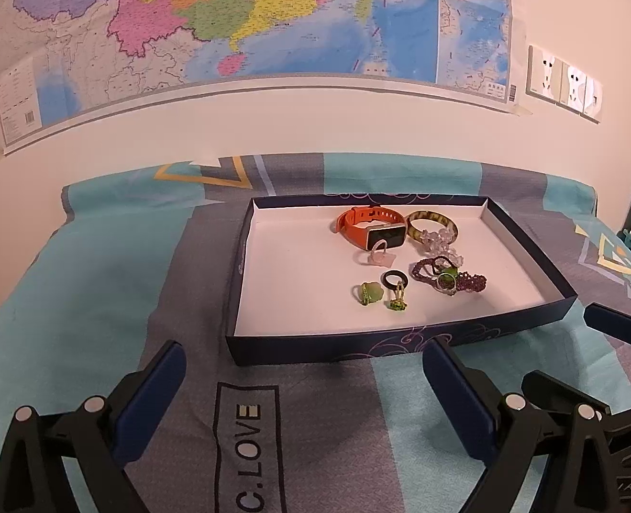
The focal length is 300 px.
Report the depth value at the white floor at (301, 284).
247 mm
The map at (253, 11) — depth?
267 mm
What's the camera depth reading for the spot at (339, 316)?
220 mm
Could you check which is nearer to the camera, the spot at (144, 157) or the spot at (219, 501)?
The spot at (219, 501)
The spot at (371, 389) further away than the spot at (276, 230)?
No
From the map at (253, 11), how far is the spot at (150, 180)?
275 mm
